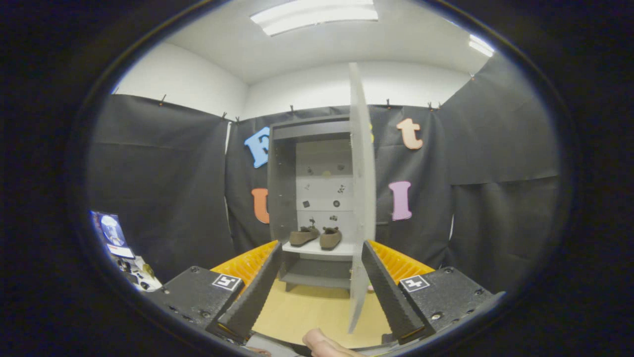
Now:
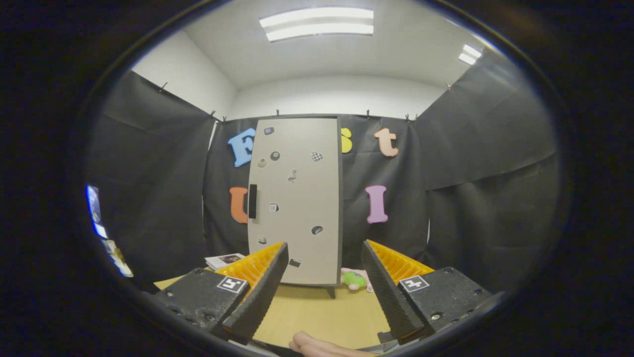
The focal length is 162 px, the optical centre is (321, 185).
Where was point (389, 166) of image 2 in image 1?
[413, 159]
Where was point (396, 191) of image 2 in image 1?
[421, 186]
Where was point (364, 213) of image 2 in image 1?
[388, 211]
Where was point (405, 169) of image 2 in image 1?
[430, 162]
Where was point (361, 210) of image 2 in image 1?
[385, 208]
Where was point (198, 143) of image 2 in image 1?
[214, 147]
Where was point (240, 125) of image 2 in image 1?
[255, 124]
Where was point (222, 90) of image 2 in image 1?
[232, 89]
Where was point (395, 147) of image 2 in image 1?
[419, 138]
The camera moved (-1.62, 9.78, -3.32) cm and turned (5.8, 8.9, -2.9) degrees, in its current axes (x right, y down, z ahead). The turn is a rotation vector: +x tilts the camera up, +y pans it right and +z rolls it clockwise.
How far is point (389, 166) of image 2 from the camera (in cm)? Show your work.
Same point in image 1: (413, 159)
Lens distortion: too large to triangulate
Depth by eye ~ 118.1 cm
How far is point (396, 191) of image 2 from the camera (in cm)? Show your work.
Same point in image 1: (421, 186)
Lens distortion: too large to triangulate
Depth by eye ~ 114.8 cm
